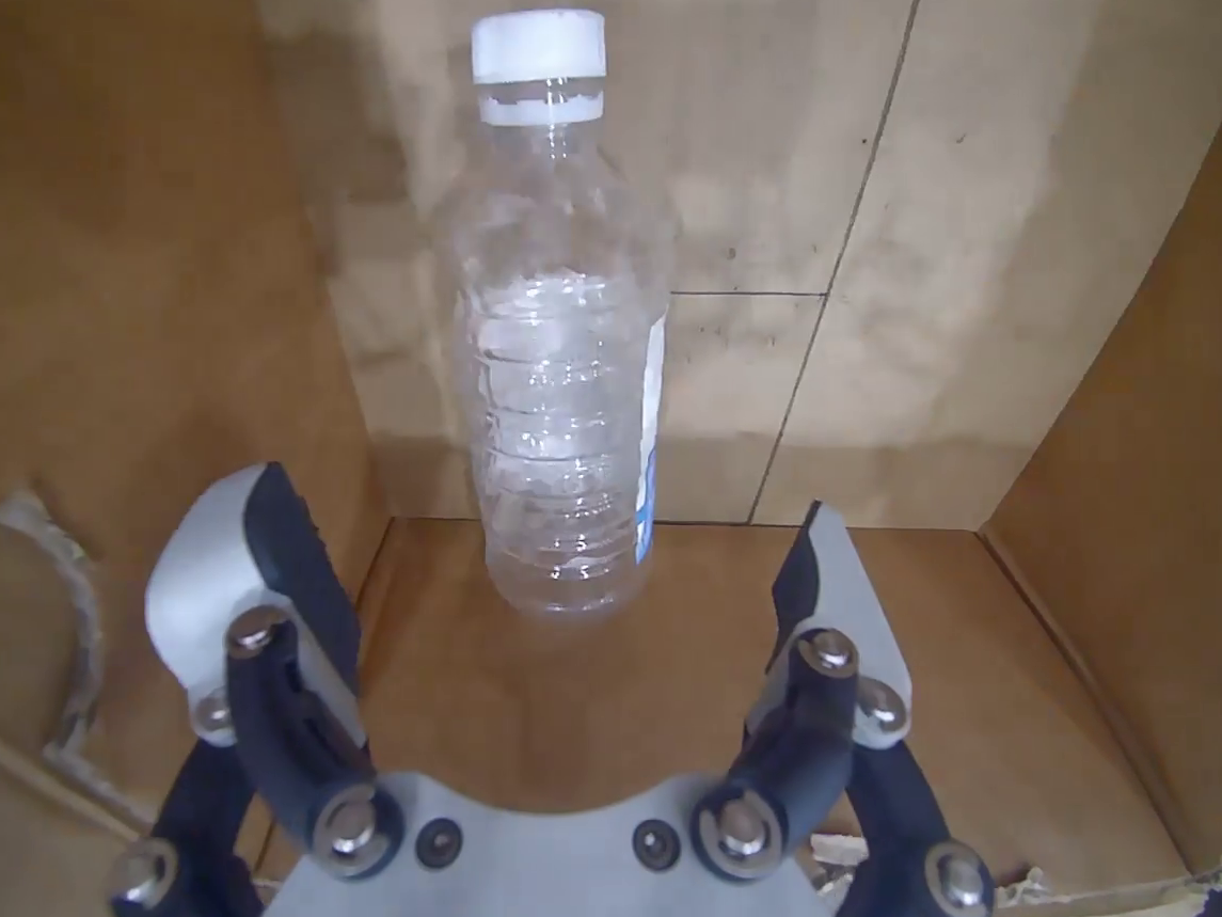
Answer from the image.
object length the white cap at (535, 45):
0.029 m
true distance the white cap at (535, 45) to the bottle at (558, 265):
0.044 m
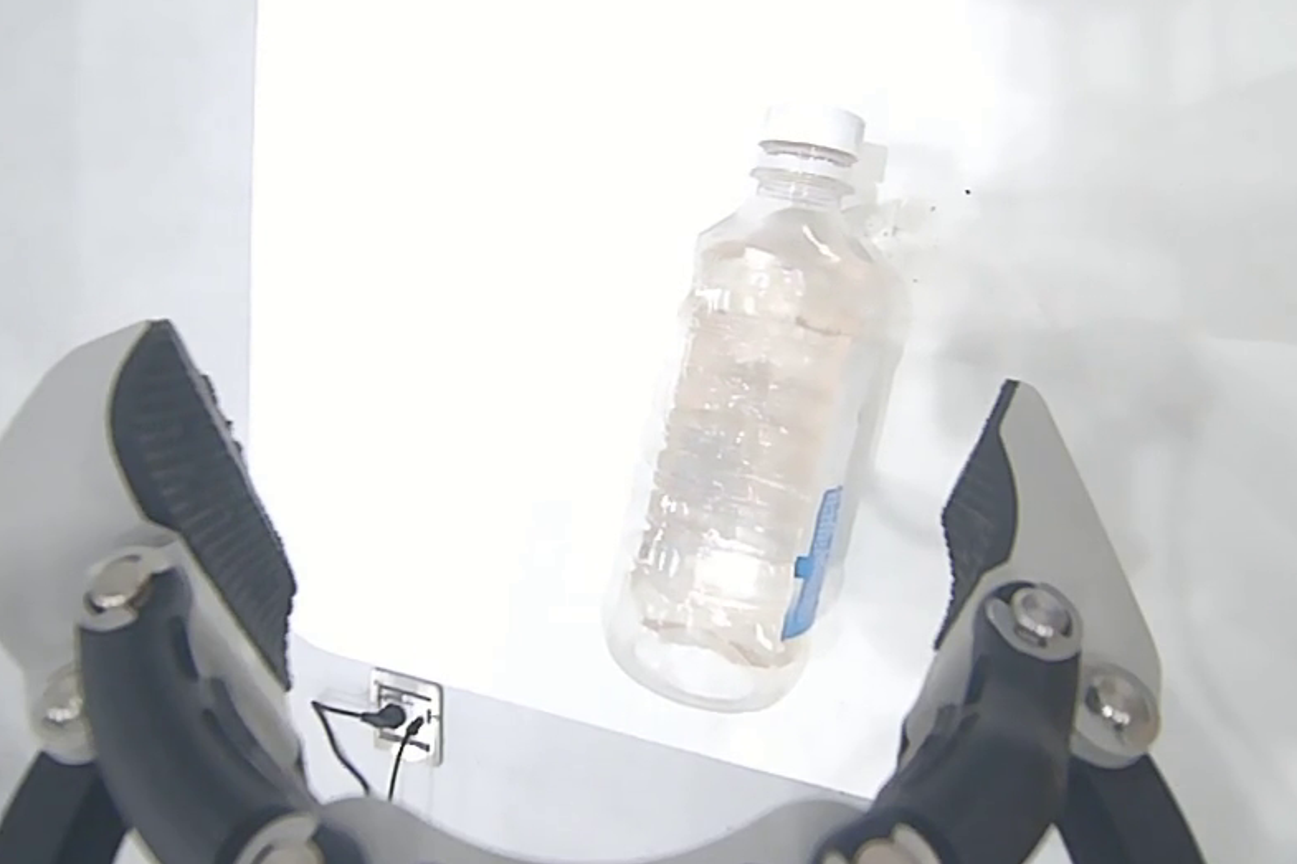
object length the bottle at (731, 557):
0.215 m
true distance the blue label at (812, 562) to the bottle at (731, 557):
0.050 m
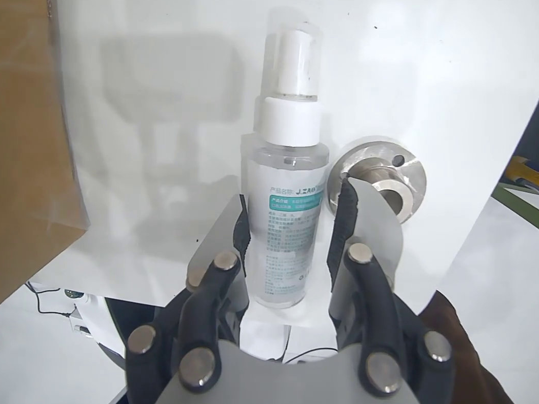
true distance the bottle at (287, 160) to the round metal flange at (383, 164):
0.060 m
